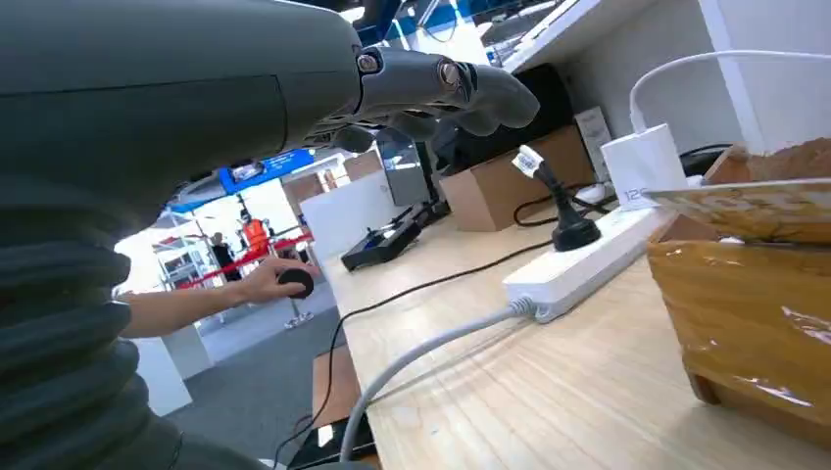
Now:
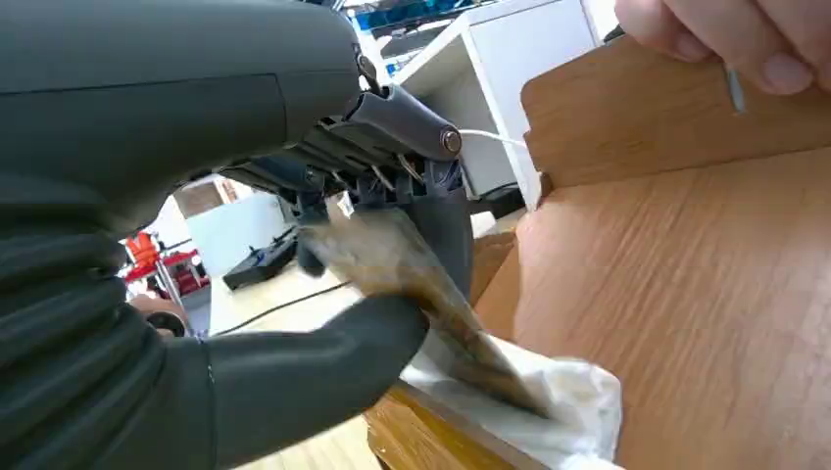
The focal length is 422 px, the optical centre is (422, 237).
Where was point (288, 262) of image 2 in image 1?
[408, 244]
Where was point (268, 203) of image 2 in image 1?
[378, 187]
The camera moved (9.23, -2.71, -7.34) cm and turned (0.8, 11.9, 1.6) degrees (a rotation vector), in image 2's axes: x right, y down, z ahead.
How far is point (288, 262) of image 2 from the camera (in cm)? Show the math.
In image 1: (408, 244)
Lens distortion: small
Without the rotation = (408, 244) rotated by (-0.8, -11.9, -1.6) degrees = (319, 252)
Parallax in x = 319 - 288 = 31 px
Pixels from centre = 319 - 422 = -103 px
Depth = (focal length * move right - pixels from centre * move ahead) / parallax = (422 * 9.23 - (-103) * (-7.34)) / 31 = (3895.06 - 756.02) / 31 = 3139.04 / 31 = 101.3 cm
